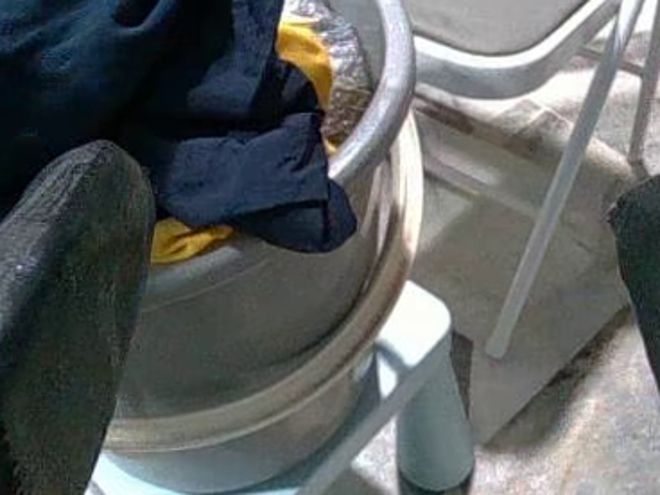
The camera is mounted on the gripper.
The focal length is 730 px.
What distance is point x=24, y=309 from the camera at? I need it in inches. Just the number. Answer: 2.6
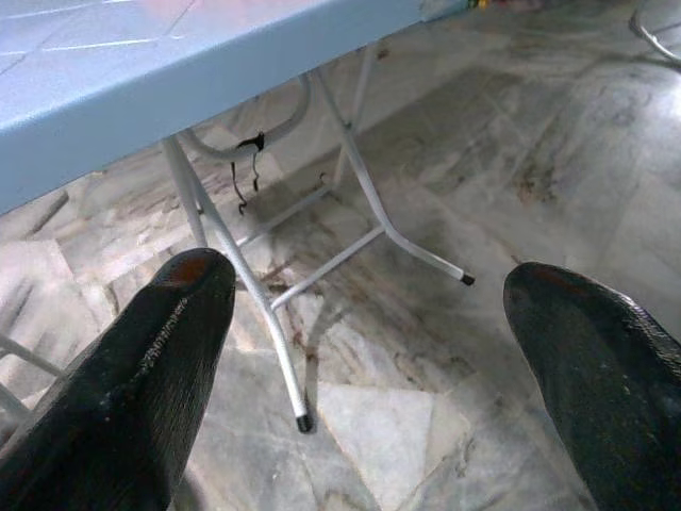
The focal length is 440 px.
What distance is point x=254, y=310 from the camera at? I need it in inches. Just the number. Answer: 41.1
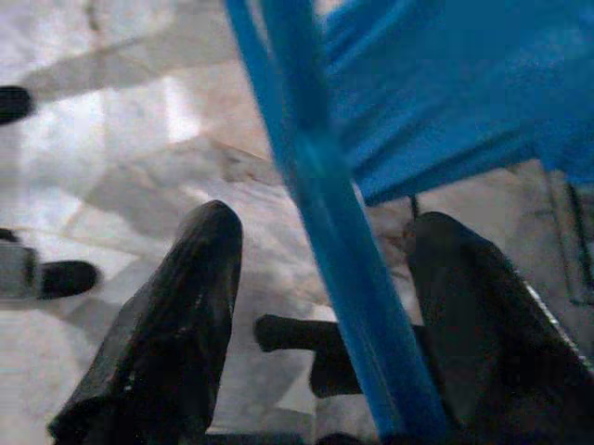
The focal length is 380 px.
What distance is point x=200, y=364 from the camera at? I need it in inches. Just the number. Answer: 2.6
